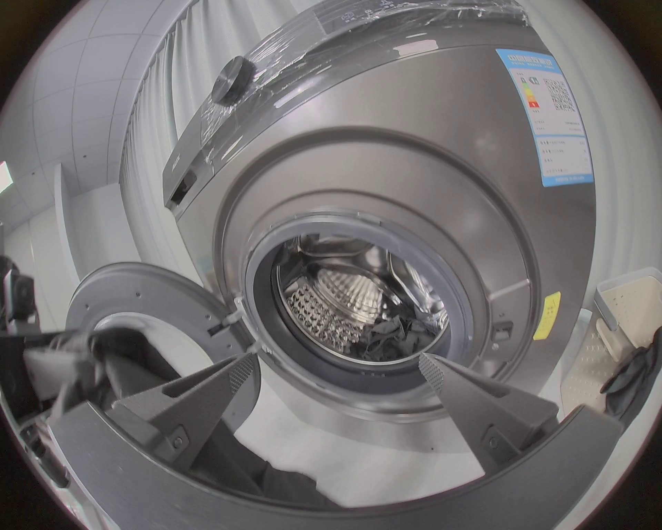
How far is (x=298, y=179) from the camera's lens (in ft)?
0.535

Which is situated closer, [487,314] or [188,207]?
[487,314]

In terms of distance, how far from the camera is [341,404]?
12.16 inches

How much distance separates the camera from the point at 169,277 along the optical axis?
0.236m

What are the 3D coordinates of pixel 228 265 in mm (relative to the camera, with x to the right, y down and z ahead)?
(-172, 1, 274)

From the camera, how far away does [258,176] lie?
177 millimetres

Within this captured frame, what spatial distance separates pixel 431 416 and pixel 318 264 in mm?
490

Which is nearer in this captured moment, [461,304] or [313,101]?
[313,101]

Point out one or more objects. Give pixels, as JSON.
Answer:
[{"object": "open door", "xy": [137, 296]}]

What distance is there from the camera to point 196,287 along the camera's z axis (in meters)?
0.266

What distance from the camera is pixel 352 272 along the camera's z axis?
51.9 centimetres

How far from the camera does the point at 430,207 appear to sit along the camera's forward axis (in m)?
0.127

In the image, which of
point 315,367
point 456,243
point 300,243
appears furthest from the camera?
point 300,243

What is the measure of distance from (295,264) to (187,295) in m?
0.315

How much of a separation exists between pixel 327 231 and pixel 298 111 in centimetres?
11.2

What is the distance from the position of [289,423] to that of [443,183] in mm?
797

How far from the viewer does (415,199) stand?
0.130 metres

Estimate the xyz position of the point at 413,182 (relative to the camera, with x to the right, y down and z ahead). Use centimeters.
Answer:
(6.4, -6.3, 12.3)
